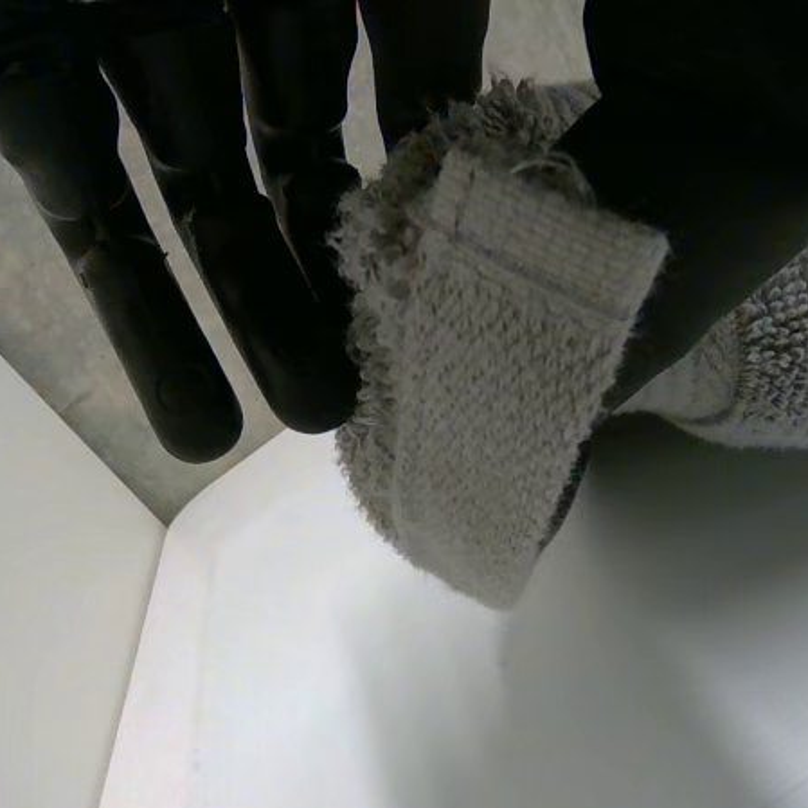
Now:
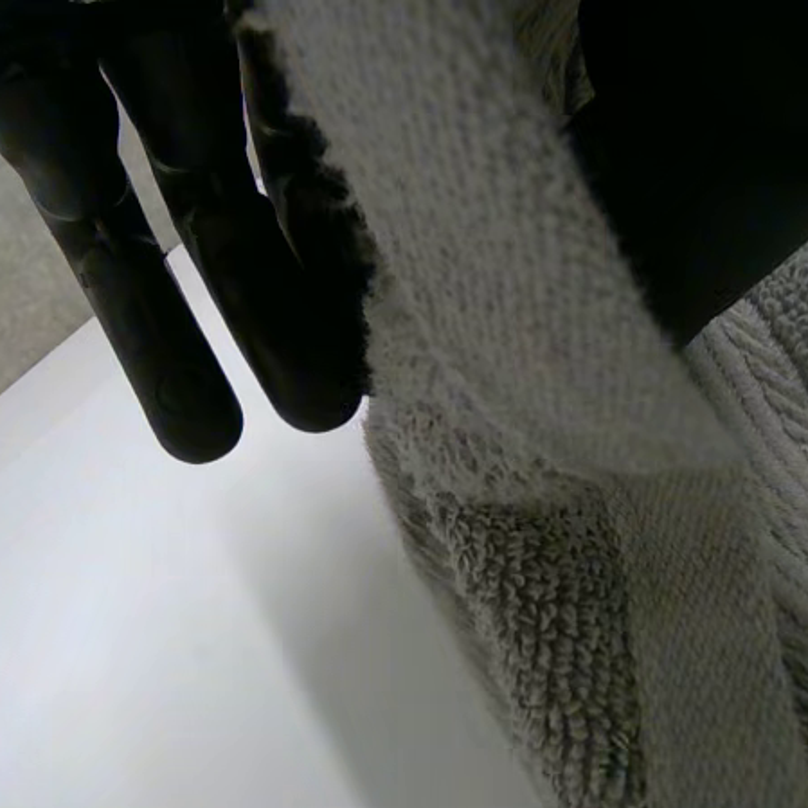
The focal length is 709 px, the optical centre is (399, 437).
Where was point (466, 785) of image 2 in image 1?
[793, 803]
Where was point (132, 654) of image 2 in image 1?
[434, 652]
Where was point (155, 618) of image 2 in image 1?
[455, 624]
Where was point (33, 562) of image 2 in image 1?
[332, 568]
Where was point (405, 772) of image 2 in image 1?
[724, 783]
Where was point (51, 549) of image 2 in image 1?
[348, 559]
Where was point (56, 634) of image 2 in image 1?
[359, 628]
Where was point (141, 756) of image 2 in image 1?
[449, 737]
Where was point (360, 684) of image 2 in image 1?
[671, 702]
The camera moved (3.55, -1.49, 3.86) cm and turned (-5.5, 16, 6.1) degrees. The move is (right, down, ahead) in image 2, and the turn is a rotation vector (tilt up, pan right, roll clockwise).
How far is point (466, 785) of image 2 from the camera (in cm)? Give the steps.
In image 1: (793, 803)
Lens distortion: small
With the camera's turn undone = (793, 803) rotated by (5.5, -16, -6.1) degrees = (581, 660)
Shift in y = 660 - 785 = -125 px
Pixels from centre = 660 - 437 = 223 px
Depth = (focal length * move down - pixels from centre * move ahead) / shift = (709 * (-1.49) - 223 * 3.86) / (-125) = (-1056.41 - 860.78) / (-125) = -1917.19 / (-125) = 15.3 cm
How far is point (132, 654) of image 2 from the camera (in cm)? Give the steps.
In image 1: (434, 652)
Lens distortion: small
With the camera's turn undone = (434, 652) rotated by (5.5, -16, -6.1) degrees = (254, 589)
Shift in x = 254 - 132 = 122 px
Pixels from centre = 254 - 399 = -145 px
Depth = (focal length * move right - pixels from centre * move ahead) / shift = (709 * 3.55 - (-145) * 3.86) / 122 = (2516.95 - (-559.7)) / 122 = 3076.65 / 122 = 25.2 cm
